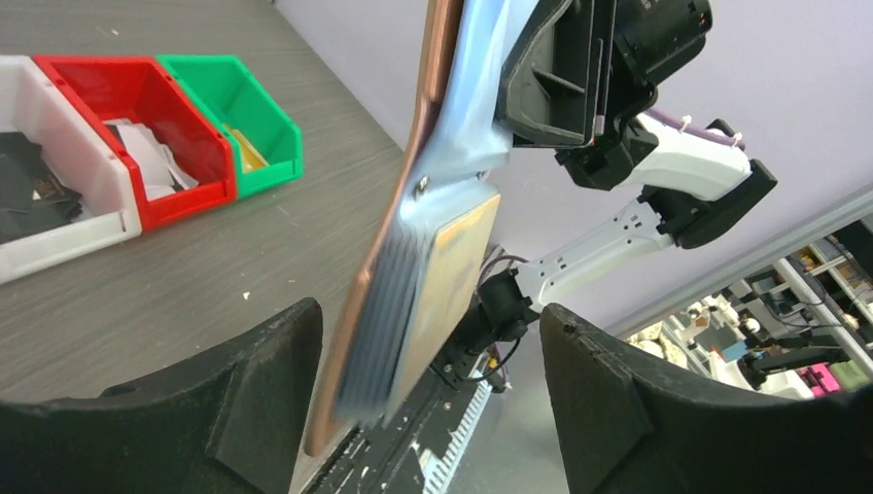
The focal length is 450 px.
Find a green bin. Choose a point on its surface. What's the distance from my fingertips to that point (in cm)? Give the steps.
Where the fingertips would meet: pixel (428, 303), depth: about 14.9 cm
Green bin: pixel (216, 81), depth: about 59.7 cm
Ahead = object depth - fingertip depth = 59.7 - 14.9 = 44.8 cm
Right of the fingertips: about -29.5 cm
Down from the fingertips: about -24.5 cm
Distance = sqrt(ahead^2 + right^2 + down^2) = sqrt(44.8^2 + (-29.5)^2 + (-24.5)^2) = 59.0 cm
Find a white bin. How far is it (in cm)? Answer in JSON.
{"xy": [37, 113], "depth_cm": 41.3}
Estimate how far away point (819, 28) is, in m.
0.630
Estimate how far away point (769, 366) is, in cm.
130.2
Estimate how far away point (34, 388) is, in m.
0.339
